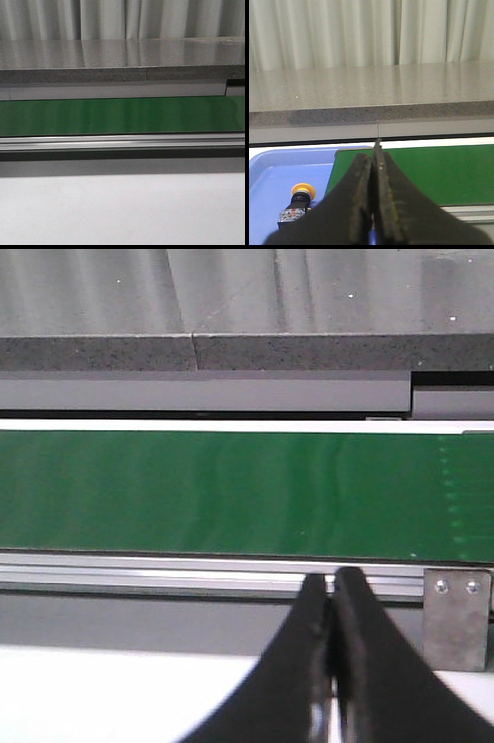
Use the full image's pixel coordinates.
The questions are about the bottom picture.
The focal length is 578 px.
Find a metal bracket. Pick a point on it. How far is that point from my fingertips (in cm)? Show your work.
Where the fingertips would meet: at (342, 615), depth ≈ 11.7 cm
Metal bracket: at (460, 617), depth ≈ 30.5 cm
Ahead = object depth - fingertip depth = 30.5 - 11.7 = 18.8 cm
Right of the fingertips ≈ 6.7 cm
Down from the fingertips ≈ 5.3 cm
Distance = sqrt(ahead^2 + right^2 + down^2) = sqrt(18.8^2 + 6.7^2 + 5.3^2) = 20.6 cm
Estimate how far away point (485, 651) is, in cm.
31.5
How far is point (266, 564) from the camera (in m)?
0.31
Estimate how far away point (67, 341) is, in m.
0.61
